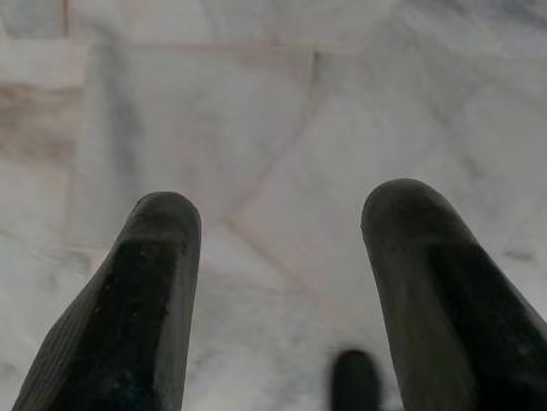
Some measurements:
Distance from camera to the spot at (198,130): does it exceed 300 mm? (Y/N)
Y
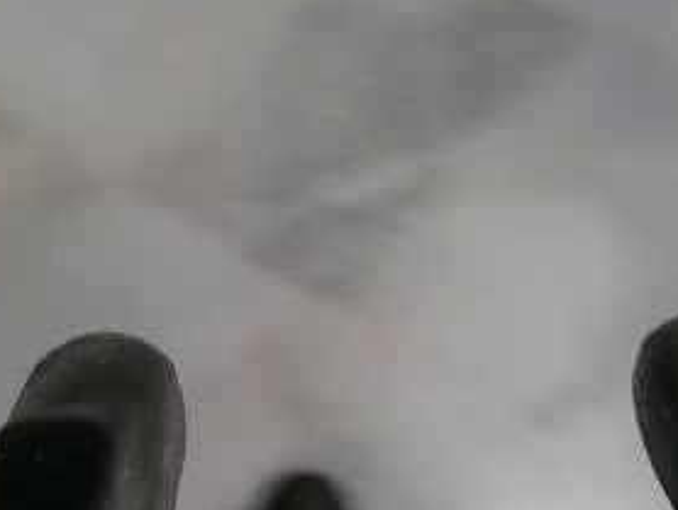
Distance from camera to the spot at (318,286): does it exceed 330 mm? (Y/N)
Y
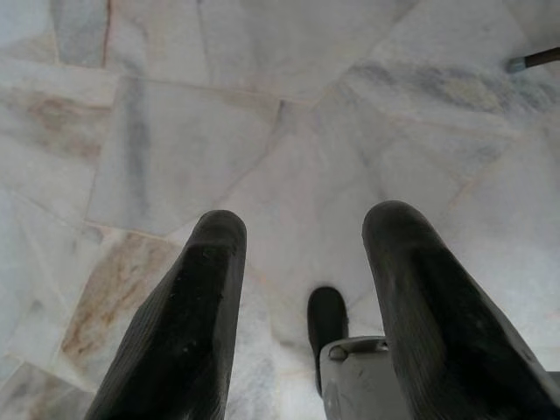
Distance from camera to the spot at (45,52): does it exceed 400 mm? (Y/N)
Y
